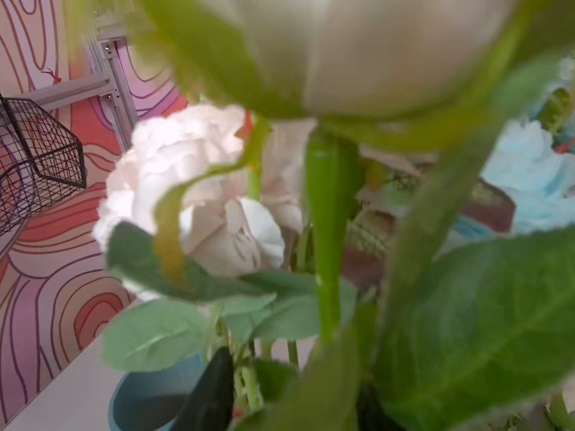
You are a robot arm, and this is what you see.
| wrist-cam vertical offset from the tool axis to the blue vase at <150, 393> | Down: 181 mm |
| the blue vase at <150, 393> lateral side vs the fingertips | Left |
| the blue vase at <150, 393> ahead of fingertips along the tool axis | 105 mm |
